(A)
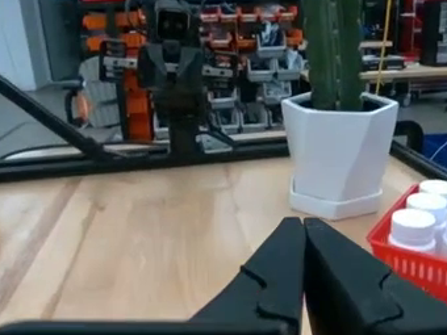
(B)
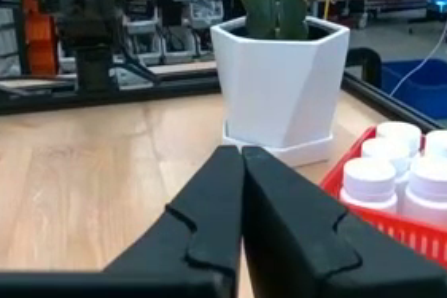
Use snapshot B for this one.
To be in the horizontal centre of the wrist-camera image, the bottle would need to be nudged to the left.
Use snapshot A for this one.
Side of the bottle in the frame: right.
